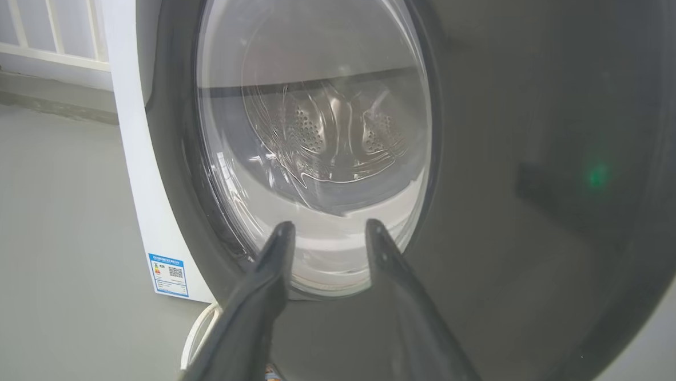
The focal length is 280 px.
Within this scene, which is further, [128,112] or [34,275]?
[34,275]

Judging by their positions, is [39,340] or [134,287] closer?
[39,340]

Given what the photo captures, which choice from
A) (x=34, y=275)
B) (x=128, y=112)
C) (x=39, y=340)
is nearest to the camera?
(x=128, y=112)

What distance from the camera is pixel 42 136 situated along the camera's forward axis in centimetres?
92.8

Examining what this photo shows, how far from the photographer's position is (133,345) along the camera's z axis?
50.1cm

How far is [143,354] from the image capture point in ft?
1.615

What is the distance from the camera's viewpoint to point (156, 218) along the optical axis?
463 mm

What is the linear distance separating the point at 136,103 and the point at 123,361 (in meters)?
0.427

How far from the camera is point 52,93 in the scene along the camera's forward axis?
3.171 ft

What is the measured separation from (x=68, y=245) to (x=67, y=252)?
0.023 m

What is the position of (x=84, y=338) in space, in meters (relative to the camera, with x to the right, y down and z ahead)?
(-0.442, 0.260, 0.490)

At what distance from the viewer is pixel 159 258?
1.671ft

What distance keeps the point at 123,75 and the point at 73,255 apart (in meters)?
0.509

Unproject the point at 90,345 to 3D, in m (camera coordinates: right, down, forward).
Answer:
(-0.426, 0.268, 0.483)

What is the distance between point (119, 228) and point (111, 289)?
190mm

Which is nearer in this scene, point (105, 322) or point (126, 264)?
point (105, 322)

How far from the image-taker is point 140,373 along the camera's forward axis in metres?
0.466

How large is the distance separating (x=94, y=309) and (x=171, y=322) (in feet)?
0.492

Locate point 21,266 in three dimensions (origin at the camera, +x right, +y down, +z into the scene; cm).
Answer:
(-66.2, 16.1, 56.9)

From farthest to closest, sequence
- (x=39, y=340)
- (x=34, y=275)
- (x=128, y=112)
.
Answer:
(x=34, y=275)
(x=39, y=340)
(x=128, y=112)

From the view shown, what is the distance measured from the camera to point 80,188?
2.624 feet

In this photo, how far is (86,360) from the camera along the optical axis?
18.22 inches

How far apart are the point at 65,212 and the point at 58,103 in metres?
0.553
